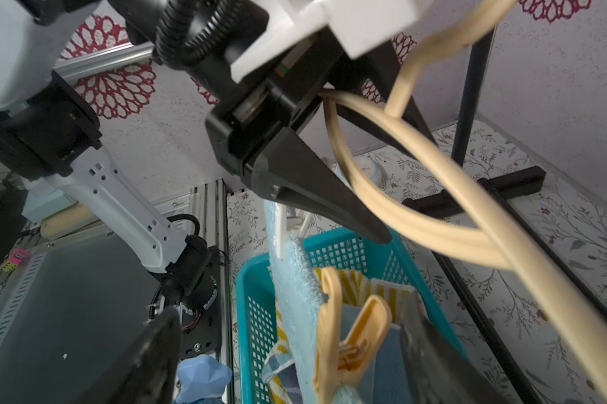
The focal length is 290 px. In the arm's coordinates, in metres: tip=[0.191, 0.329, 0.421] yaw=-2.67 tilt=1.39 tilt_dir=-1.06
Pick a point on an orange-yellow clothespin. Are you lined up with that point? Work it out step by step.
Orange-yellow clothespin: pixel (364, 337)
Where the gripper would land if lowered straight down: (316, 385)
Gap right in the image ≈ 0.024 m
Gap up in the image ≈ 0.012 m
Image right, in the arm's axes = (cos(yaw), sin(yaw)) = (cos(-2.67), sin(-2.67)) = (-0.891, -0.454)
Image up, in the arm's axes = (-sin(yaw), cos(yaw)) = (0.454, -0.891)
Move = gap right · image right + gap up · image up = 0.024 · (-0.891, -0.454) + 0.012 · (0.454, -0.891) = (-0.016, -0.022) m
New position = tip + move = (0.191, 0.329) + (-0.016, -0.022) = (0.175, 0.307) m
Length of the move = √((-0.016)² + (-0.022)²) = 0.027 m
Lined up (within 0.02 m)? 0.027 ≥ 0.02, so no
